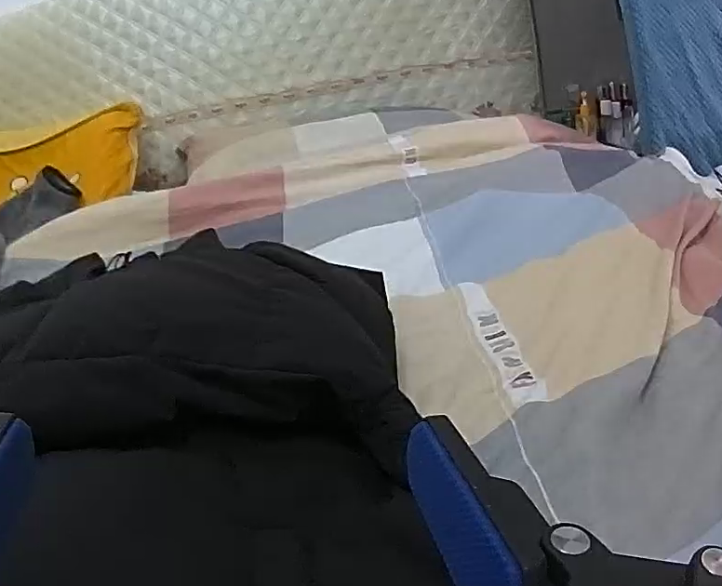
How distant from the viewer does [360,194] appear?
82.1 cm

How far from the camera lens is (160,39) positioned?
1.14 meters

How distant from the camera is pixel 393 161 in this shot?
90.7cm

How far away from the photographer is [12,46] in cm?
106.5

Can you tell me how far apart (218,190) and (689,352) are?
713 millimetres

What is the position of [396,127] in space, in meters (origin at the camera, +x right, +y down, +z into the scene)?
(0.076, -0.306, 1.047)

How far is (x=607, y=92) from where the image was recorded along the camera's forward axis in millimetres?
1366

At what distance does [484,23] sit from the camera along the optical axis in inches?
48.87

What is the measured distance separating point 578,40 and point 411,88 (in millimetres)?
498

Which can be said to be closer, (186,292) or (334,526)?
(334,526)

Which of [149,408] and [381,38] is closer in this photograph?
[149,408]

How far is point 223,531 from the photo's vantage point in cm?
26.2

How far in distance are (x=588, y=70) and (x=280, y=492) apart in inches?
55.80

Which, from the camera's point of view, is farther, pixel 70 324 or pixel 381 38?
pixel 381 38

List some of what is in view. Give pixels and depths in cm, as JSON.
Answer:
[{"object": "checked quilt", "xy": [638, 317], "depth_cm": 46.5}, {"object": "quilted headboard", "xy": [220, 29], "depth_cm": 115.4}]

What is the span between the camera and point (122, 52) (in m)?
1.13

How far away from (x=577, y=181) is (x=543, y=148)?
0.469 feet

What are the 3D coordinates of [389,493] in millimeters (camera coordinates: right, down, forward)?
(19, 107, 295)
